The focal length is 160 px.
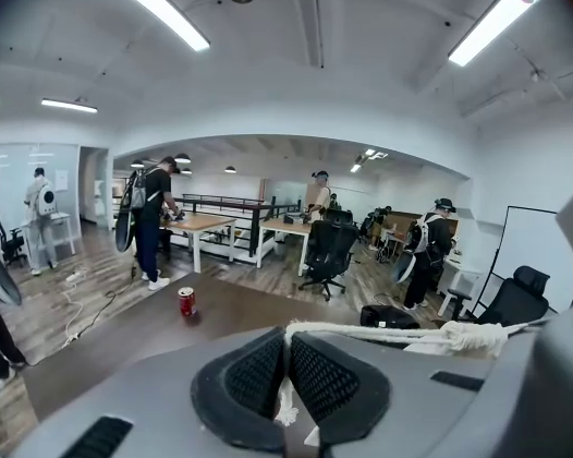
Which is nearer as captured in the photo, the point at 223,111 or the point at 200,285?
the point at 200,285

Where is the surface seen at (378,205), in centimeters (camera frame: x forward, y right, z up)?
(517.4, 310.6, 83.9)

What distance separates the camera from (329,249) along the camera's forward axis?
1.871m

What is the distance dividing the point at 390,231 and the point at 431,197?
1.487 metres

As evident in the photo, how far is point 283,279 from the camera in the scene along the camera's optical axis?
2.342 metres

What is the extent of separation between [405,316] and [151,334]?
2.579ft

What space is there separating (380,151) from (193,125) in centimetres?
321.7

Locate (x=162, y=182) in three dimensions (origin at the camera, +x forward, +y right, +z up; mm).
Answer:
(1562, -1366, 545)

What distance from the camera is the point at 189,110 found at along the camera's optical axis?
2549 mm

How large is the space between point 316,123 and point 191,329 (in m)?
2.692

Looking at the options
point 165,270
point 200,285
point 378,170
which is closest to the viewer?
point 200,285

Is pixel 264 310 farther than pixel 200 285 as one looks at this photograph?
No

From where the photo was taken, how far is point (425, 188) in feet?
11.247

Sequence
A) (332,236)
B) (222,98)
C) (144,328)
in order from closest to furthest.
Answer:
(144,328)
(332,236)
(222,98)

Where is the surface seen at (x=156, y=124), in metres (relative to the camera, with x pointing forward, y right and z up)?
(2.727, -2.777, 2.332)

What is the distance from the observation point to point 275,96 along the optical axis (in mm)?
2262

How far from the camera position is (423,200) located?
350.7cm

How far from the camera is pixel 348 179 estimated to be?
5.318m

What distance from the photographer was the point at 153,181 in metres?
1.489

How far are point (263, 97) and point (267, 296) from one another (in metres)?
2.931

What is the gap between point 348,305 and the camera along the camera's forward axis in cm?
185.9

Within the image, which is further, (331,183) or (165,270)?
(331,183)

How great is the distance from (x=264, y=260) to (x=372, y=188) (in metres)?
4.430
